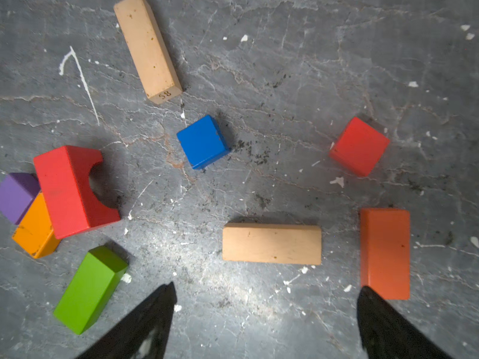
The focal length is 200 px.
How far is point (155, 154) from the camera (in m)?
0.17
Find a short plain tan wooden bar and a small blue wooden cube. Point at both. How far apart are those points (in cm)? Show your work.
Short plain tan wooden bar: pixel (272, 244), depth ≈ 15.1 cm
Small blue wooden cube: pixel (203, 141), depth ≈ 15.4 cm
Difference across the image ≈ 9.0 cm
Depth difference = 15.4 - 15.1 = 0.3 cm
Straight-line distance = √(difference across the image² + depth difference²) = √(9.0² + 0.3²) = 9.0 cm
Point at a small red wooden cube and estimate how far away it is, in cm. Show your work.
Pixel: (359, 145)
Edge pixels: (341, 134), (378, 161)
Size in the image = √((378 - 341)² + (161 - 134)²) = 46 px
Physical size ≈ 3.2 cm
Depth = focal length × physical size / size in the image = 200 × 3.2 / 46 = 13.9 cm
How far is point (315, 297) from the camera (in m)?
0.16
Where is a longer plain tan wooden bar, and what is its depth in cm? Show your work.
Pixel: (148, 50)
Edge pixels: (131, 55), (164, 43)
Size in the image = √((164 - 131)² + (55 - 43)²) = 35 px
Physical size ≈ 2.8 cm
Depth = focal length × physical size / size in the image = 200 × 2.8 / 35 = 16.0 cm
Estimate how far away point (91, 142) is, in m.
0.18
